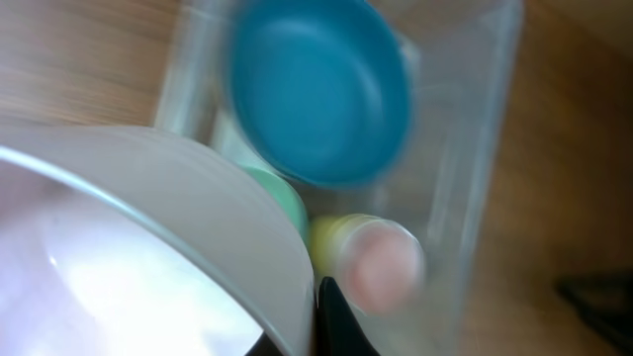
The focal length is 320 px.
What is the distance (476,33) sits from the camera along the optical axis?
1.117ft

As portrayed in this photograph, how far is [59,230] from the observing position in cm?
10.8

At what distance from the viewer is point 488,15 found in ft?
1.068

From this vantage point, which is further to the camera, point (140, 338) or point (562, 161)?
point (562, 161)

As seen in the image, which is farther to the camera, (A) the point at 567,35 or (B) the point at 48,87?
(A) the point at 567,35

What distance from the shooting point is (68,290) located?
11.3 centimetres

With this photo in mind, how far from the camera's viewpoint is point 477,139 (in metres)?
0.474

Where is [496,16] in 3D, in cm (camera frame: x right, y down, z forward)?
(17.8, -16.2, 31.6)

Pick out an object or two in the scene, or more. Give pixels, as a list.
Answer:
- green bowl (284,199)

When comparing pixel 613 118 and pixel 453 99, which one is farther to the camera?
pixel 613 118

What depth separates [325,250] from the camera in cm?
29.8

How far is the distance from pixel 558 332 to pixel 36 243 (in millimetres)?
727

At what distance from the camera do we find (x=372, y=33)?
1.132 ft

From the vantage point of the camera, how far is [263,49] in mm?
316

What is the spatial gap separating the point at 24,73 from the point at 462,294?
0.566m

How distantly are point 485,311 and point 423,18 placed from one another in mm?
438

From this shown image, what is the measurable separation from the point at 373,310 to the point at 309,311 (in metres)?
0.210

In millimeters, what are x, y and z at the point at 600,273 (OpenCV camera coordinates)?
(538, 179, 601)
